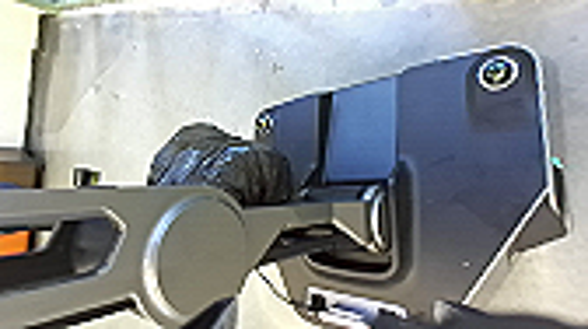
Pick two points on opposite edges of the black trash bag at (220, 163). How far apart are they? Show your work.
True span ≈ 23.9 cm
Endpoints: (161, 150), (288, 178)
Apparent span = √((288 − 161)² + (178 − 150)²) = 130 px
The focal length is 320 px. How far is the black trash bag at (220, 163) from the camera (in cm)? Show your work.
Depth = focal length × true span ÷ apparent span = 320 × 23.9 ÷ 130 = 58.8 cm
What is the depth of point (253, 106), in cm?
119.1
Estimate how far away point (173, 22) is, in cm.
159.5
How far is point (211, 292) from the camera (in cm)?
29.0
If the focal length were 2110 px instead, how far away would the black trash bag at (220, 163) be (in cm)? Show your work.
Depth = focal length × true span ÷ apparent span = 2110 × 23.9 ÷ 130 = 387.9 cm
